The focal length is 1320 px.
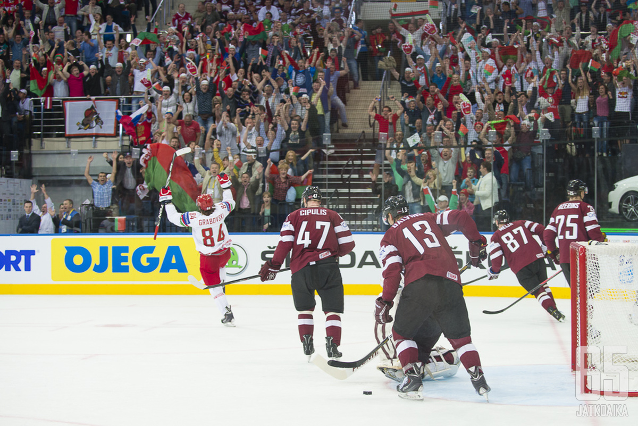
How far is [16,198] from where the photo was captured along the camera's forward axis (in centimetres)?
1997

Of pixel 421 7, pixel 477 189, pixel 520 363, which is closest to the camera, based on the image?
pixel 520 363

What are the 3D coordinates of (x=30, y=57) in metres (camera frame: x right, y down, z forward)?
(-5.64, -3.03, 25.69)

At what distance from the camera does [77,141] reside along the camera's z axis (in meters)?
22.9

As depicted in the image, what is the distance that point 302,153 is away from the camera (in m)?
18.6

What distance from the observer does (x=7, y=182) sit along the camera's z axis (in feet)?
64.7

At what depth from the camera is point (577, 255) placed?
28.4 ft

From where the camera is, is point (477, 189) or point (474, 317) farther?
point (477, 189)

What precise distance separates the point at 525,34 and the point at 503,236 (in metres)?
9.72

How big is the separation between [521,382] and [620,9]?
14841 mm

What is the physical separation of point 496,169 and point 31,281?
7006 millimetres

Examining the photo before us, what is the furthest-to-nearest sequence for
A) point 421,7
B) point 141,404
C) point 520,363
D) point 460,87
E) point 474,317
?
1. point 421,7
2. point 460,87
3. point 474,317
4. point 520,363
5. point 141,404

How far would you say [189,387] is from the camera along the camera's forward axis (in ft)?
27.1

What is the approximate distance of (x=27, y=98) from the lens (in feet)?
78.3

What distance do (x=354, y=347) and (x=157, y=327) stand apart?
3011mm

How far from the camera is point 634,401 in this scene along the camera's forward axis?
7340 millimetres

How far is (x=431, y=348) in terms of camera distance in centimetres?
836

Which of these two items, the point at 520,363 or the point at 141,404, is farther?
the point at 520,363

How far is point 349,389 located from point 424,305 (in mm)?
1004

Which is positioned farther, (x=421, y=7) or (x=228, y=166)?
(x=421, y=7)

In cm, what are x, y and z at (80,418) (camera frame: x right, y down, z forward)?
(-124, 107, 685)

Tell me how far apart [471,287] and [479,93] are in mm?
3972

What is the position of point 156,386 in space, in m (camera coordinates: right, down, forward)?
(-1.03, 1.10, 8.31)
